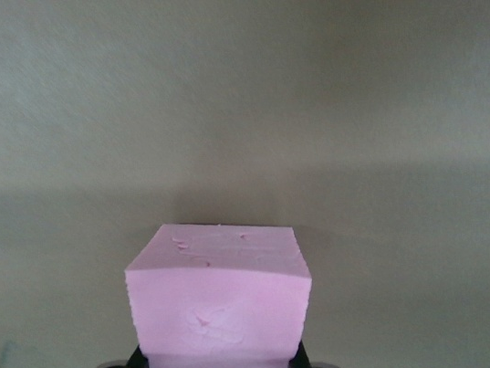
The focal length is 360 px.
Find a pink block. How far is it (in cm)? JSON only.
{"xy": [219, 292], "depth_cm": 11.5}
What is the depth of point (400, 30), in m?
0.160
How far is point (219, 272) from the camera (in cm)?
11.3
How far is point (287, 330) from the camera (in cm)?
12.0
